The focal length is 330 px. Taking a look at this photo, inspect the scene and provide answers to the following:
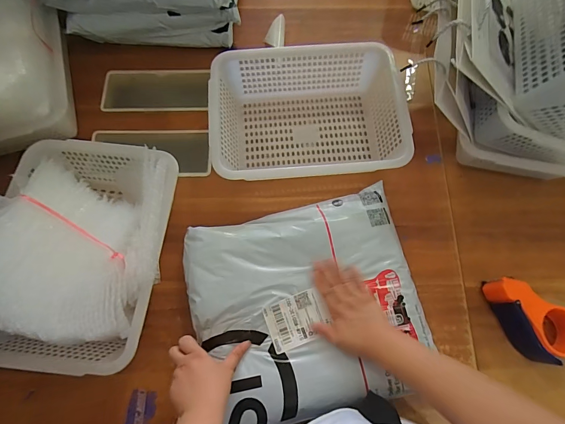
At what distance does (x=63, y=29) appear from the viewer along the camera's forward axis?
681 mm

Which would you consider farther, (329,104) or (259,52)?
(329,104)

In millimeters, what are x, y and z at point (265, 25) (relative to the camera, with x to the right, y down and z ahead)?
(-39, -446, 790)

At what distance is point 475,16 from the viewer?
17.43 inches

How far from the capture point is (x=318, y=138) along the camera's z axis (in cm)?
68.2

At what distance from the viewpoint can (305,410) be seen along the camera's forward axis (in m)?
0.49

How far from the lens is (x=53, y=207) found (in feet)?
1.55

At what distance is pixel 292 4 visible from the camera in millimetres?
795

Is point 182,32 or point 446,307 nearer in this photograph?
point 446,307

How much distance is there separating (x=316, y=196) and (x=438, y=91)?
277 millimetres

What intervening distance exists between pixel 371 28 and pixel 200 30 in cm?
39.9

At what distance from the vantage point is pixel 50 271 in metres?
0.45

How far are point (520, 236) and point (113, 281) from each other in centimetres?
72.6

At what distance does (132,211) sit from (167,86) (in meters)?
0.37

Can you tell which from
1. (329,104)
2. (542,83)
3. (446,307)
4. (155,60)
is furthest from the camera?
(155,60)

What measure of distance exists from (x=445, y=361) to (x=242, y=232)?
13.66 inches

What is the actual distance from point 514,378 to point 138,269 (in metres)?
0.62

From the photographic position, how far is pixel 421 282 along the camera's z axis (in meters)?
0.59

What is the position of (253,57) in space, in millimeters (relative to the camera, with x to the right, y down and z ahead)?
(-57, -302, 649)

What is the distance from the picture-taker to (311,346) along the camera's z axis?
1.694 ft

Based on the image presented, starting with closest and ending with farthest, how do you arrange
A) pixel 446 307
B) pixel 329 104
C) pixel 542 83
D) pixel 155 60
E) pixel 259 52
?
pixel 542 83
pixel 446 307
pixel 259 52
pixel 329 104
pixel 155 60

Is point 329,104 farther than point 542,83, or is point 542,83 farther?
point 329,104

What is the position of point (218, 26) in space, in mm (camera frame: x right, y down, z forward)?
(-137, -402, 722)
